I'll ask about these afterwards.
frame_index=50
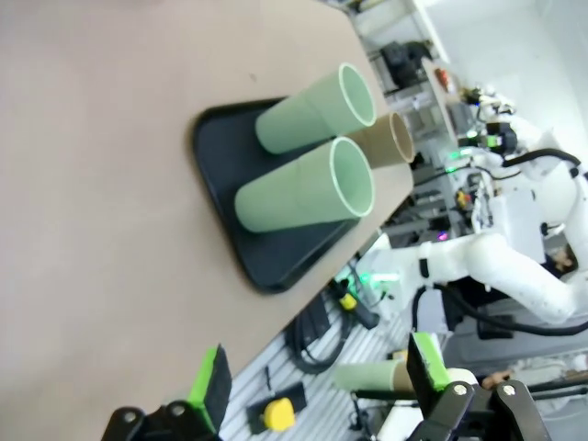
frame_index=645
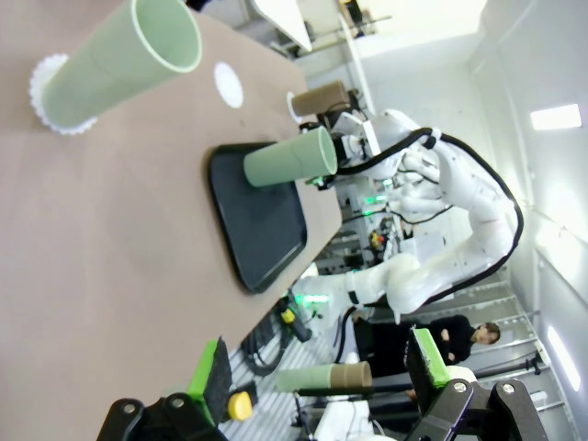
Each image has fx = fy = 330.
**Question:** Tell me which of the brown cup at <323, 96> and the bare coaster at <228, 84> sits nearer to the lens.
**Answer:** the bare coaster

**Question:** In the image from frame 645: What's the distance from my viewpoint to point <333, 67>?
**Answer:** about 139.6 inches

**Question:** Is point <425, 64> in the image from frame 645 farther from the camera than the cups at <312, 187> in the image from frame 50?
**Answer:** yep

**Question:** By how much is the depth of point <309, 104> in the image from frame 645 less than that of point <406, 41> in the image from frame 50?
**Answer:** 88.3 inches

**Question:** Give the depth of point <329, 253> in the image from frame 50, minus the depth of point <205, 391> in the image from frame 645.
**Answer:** 18.3 inches

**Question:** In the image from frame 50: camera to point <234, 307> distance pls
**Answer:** about 15.6 inches

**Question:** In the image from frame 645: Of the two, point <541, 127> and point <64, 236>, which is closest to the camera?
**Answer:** point <64, 236>

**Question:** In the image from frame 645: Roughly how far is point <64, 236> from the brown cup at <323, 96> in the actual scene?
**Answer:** about 30.7 inches

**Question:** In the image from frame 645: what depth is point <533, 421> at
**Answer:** about 2.6 inches

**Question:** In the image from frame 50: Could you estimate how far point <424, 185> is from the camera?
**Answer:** about 88.6 inches

